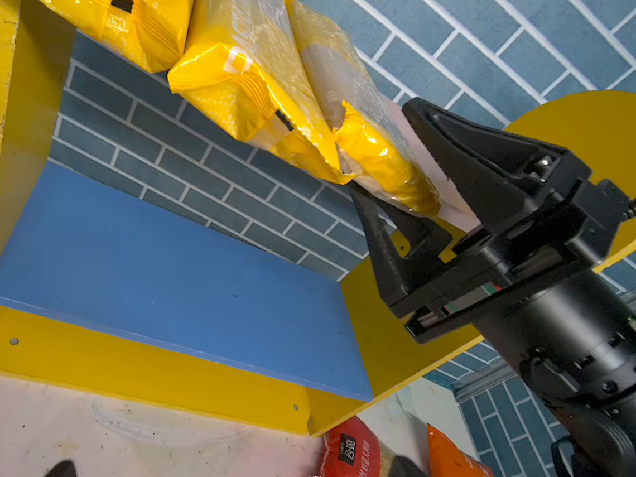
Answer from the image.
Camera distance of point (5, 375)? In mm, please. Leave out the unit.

356

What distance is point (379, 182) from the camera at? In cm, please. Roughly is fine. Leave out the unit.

22

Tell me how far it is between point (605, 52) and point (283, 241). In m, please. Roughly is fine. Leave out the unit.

0.48

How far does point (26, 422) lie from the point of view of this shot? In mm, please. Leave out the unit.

348

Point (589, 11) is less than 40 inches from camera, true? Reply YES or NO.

YES

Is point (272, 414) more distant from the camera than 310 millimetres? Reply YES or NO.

YES

